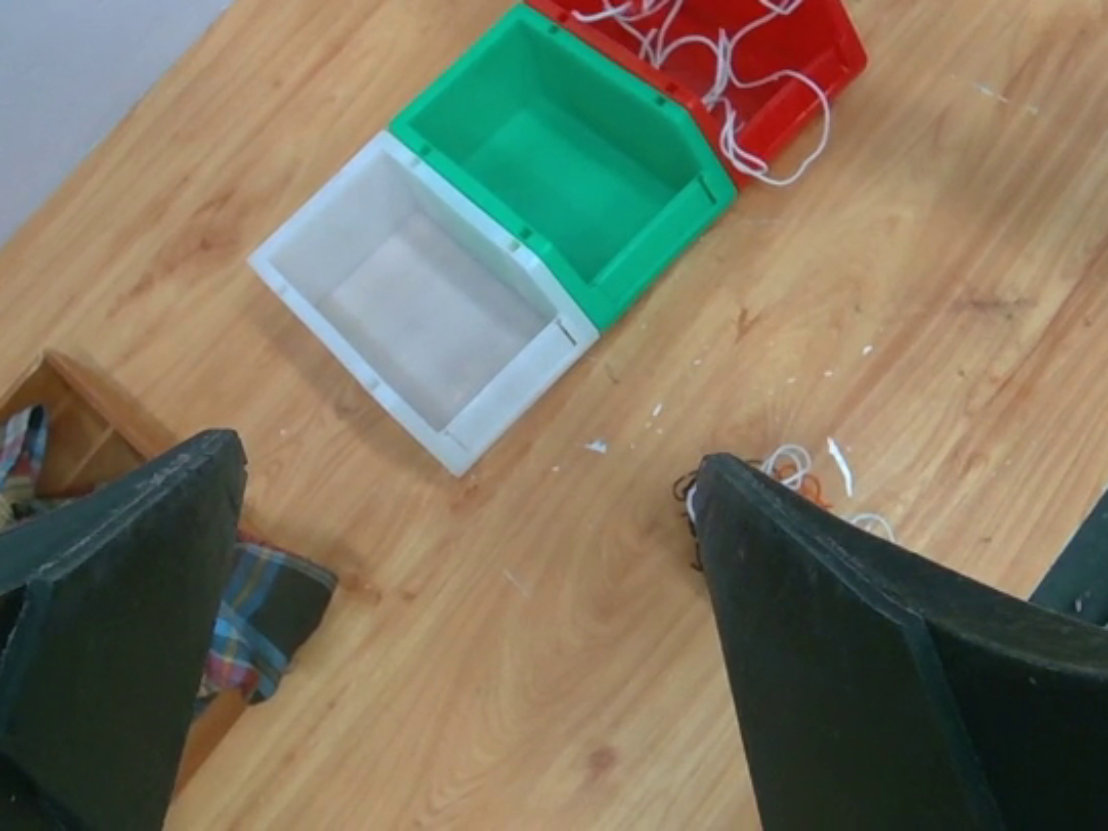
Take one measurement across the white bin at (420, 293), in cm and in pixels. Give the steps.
Physical size ≈ 18.5 cm
Edges: (319, 190), (531, 402)
Size in the image = √((531 − 319)² + (402 − 190)²) = 300 px
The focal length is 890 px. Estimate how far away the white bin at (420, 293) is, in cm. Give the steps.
Distance from the camera = focal length × physical size / size in the image = 890 × 18.5 / 300 = 54.9 cm
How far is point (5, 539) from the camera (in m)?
0.096
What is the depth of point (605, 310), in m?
0.526
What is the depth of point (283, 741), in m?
0.517
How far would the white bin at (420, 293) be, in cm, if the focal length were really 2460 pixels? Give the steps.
Distance from the camera = focal length × physical size / size in the image = 2460 × 18.5 / 300 = 151.7 cm
